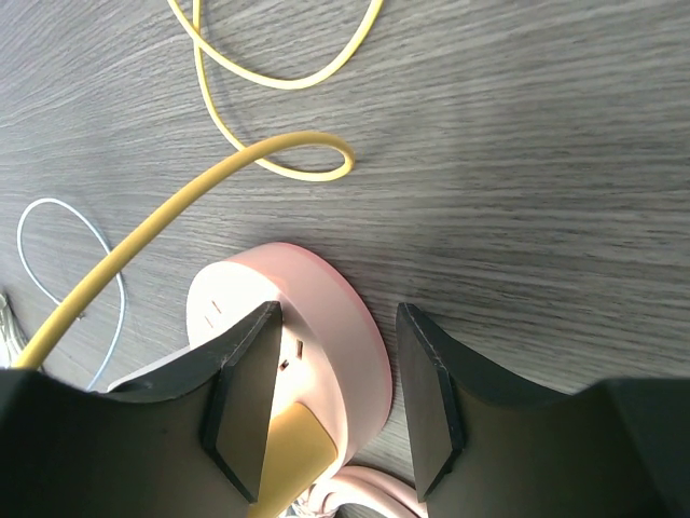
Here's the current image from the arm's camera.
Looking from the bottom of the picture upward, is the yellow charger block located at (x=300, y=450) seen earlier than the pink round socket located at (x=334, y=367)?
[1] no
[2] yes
[2] yes
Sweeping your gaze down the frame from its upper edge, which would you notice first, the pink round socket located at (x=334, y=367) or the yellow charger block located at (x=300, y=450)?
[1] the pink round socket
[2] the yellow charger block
[1] the pink round socket
